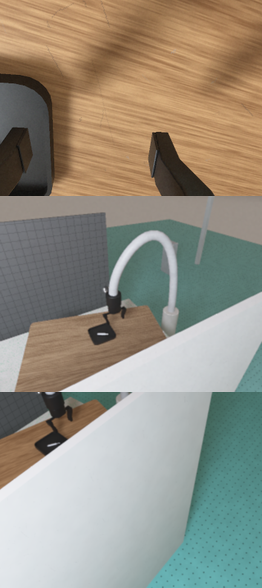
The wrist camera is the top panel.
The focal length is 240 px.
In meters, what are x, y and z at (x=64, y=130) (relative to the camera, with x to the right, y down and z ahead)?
(-0.053, 0.026, 0.182)

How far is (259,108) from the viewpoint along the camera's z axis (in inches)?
7.48

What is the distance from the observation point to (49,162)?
179 millimetres

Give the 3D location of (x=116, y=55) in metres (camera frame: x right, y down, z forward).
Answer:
(-0.010, -0.028, 0.156)

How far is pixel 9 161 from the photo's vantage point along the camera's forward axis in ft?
0.392

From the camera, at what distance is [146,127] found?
18.9cm

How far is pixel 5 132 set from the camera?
6.82 inches

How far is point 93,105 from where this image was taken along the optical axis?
0.568 feet

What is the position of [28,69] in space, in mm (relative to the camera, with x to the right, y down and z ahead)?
(-69, -19, 154)

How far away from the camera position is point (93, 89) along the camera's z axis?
167 mm

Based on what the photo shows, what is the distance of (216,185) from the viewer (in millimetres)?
230

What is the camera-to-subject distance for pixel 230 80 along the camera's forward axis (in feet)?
0.575
